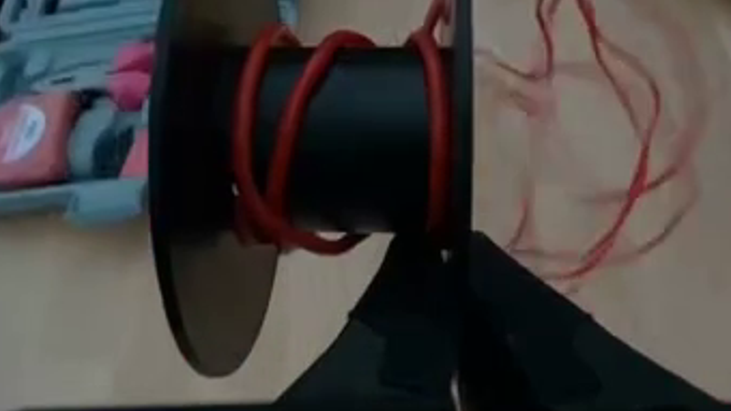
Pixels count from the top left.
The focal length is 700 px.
more distant: the spot at pixel [170, 119] or the spot at pixel [693, 104]: the spot at pixel [693, 104]
the spot at pixel [635, 151] camera range: 36.9 centimeters
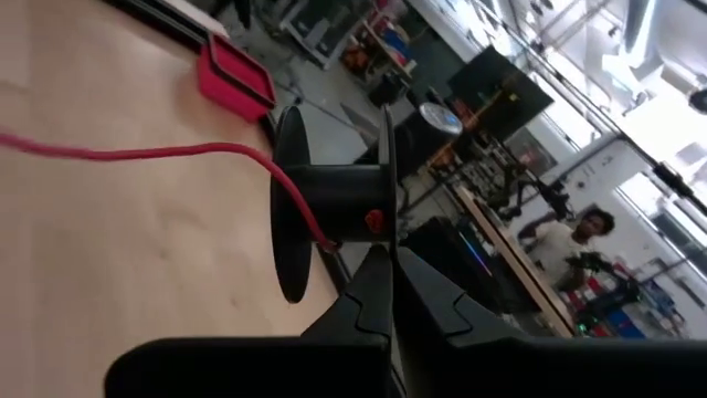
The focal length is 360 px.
more distant: the spot at pixel [278, 328] or the spot at pixel [70, 187]: the spot at pixel [278, 328]
the spot at pixel [581, 325] camera range: 220.9 centimeters
